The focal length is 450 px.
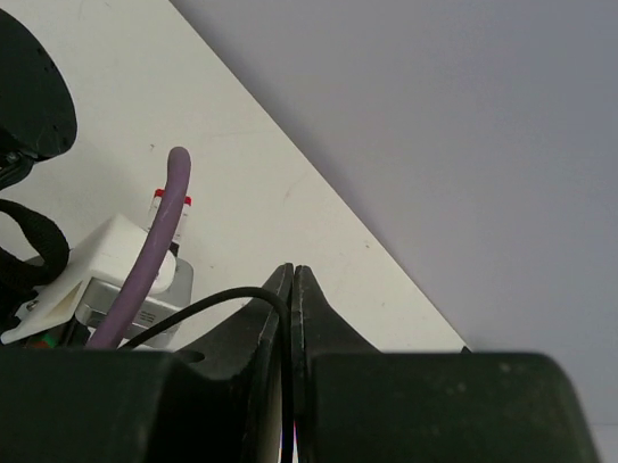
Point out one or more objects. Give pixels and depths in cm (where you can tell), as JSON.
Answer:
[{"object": "cord", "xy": [212, 302]}, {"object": "back wall", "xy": [460, 118], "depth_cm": 47.0}]

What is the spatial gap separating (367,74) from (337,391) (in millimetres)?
506

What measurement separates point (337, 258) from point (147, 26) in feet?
1.246

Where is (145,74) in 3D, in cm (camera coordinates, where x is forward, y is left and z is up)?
(53.0, 19.6, 18.8)

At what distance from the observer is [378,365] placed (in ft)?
0.114

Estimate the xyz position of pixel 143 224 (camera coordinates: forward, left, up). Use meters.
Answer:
(0.465, 0.172, 0.007)

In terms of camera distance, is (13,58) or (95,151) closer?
(13,58)

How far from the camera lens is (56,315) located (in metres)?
0.186

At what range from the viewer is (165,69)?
547mm

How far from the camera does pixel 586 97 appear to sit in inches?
15.35

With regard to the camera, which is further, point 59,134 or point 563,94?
point 563,94

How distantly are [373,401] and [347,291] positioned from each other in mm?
543

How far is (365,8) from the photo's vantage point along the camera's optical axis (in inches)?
18.00

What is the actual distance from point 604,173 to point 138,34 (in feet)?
1.777

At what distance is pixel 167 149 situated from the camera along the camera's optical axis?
0.511 meters

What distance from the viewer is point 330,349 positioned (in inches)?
3.15

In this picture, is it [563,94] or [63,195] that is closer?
[563,94]

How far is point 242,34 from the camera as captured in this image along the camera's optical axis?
569 millimetres
